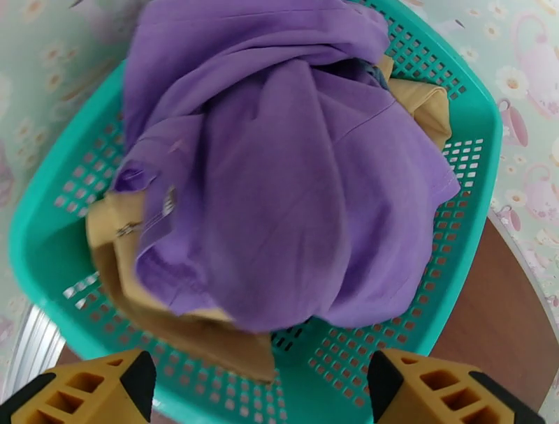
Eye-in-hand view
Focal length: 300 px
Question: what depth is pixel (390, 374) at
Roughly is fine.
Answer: It's roughly 7 cm from the lens.

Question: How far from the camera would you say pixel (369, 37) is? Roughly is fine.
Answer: I'd estimate 15 cm.

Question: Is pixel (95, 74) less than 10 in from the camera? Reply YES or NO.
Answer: YES

